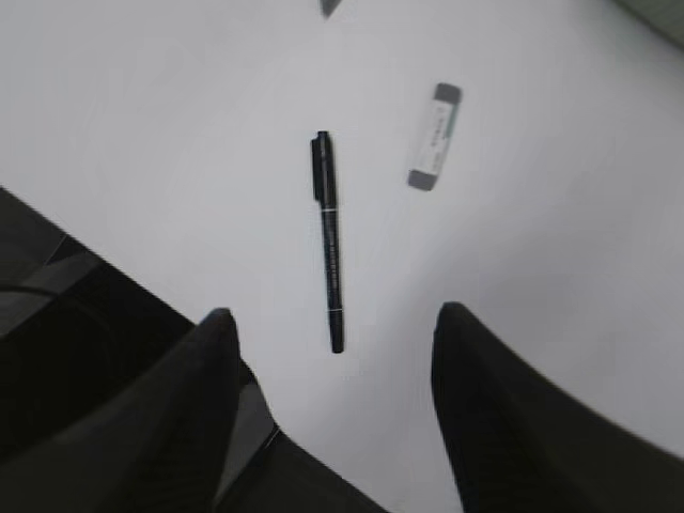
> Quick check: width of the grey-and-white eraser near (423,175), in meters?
The grey-and-white eraser near (423,175): about 0.016 meters.
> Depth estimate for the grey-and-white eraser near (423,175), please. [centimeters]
Maybe 31.2 centimeters.
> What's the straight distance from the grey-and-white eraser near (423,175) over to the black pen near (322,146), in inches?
Around 2.5 inches, point to point.
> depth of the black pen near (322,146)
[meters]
Somewhere near 0.314 meters.
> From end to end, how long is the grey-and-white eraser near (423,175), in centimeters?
6.3 centimeters.
